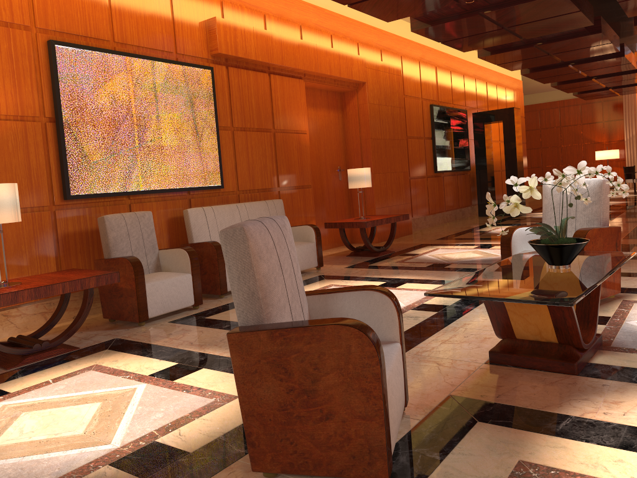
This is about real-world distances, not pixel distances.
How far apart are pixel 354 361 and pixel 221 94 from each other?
541 centimetres

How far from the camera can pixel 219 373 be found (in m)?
3.34

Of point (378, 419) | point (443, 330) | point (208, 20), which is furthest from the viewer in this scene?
point (208, 20)

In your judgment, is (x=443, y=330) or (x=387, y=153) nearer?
(x=443, y=330)

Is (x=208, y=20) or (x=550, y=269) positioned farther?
(x=208, y=20)

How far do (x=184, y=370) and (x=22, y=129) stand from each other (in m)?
2.80

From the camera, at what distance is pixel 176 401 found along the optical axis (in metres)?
2.94

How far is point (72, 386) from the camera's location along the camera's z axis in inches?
130

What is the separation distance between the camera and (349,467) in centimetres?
195

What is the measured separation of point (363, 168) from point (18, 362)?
5121 millimetres

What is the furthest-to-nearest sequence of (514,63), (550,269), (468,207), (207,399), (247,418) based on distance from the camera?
(468,207) → (514,63) → (550,269) → (207,399) → (247,418)

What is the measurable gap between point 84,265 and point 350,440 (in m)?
4.06

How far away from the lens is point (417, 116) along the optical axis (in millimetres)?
11185

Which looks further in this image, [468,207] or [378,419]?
[468,207]

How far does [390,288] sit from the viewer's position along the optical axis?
550cm

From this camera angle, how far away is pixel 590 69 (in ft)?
42.7

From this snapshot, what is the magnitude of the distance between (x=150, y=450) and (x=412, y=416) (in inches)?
46.3

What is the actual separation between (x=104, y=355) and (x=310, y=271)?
3.36 metres

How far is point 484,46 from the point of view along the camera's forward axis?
9784mm

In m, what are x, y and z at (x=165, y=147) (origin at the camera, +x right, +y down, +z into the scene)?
(-1.67, -0.76, 5.99)

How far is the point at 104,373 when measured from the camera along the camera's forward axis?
11.5 feet

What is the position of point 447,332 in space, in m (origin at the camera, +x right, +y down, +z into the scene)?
(0.89, 0.80, 3.81)

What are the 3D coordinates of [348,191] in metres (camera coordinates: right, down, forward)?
(0.53, -0.45, 9.69)
